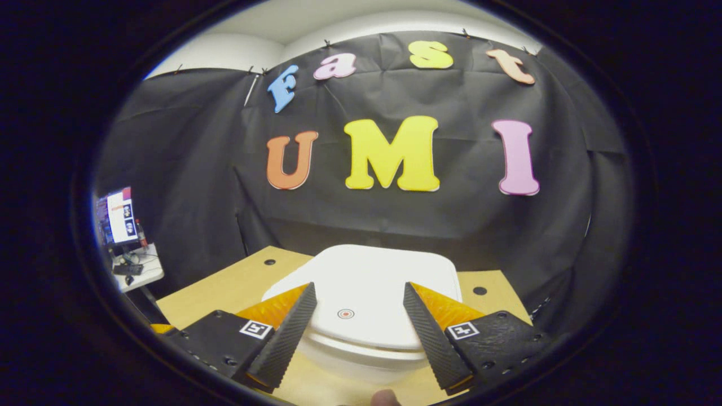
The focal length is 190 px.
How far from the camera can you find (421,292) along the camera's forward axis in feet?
0.398

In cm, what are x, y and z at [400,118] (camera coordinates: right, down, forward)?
(13.5, -36.4, 55.4)

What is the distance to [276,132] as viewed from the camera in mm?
760

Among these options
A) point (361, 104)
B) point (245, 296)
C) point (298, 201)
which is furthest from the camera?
point (298, 201)

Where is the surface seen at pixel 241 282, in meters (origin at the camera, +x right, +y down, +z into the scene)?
(-0.467, 0.322, 0.522)

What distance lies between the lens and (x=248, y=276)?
0.580 meters

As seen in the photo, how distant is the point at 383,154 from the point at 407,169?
0.103 m

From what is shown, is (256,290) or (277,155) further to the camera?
(277,155)

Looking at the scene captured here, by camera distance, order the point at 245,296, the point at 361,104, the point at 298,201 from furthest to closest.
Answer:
the point at 298,201
the point at 361,104
the point at 245,296

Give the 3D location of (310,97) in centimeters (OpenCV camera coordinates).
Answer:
(-24.8, -60.1, 66.9)

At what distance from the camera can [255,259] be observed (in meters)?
0.729

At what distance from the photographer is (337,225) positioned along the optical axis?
0.719 meters

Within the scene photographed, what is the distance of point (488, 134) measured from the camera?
1.472 feet

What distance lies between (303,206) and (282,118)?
532 mm

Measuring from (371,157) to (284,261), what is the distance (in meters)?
0.632

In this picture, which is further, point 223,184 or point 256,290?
point 223,184

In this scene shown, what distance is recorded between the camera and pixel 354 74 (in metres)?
0.577

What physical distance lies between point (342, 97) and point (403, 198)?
1.791 ft

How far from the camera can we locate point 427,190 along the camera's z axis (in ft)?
1.885

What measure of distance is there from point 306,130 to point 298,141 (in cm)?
6.5

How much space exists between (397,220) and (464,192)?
26.1 cm

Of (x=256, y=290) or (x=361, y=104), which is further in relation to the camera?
(x=361, y=104)

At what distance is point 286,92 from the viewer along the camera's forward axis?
713 millimetres
